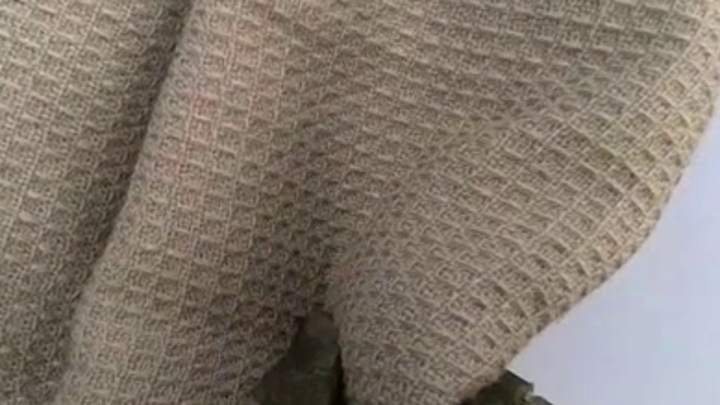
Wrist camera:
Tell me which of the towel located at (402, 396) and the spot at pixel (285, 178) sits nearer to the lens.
towel located at (402, 396)
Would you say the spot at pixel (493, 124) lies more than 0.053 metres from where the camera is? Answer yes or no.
Yes
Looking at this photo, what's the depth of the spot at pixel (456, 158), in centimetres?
10.2
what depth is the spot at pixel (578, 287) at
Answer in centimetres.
9.1
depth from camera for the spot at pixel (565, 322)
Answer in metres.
0.149
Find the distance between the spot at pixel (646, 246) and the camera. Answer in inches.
6.6
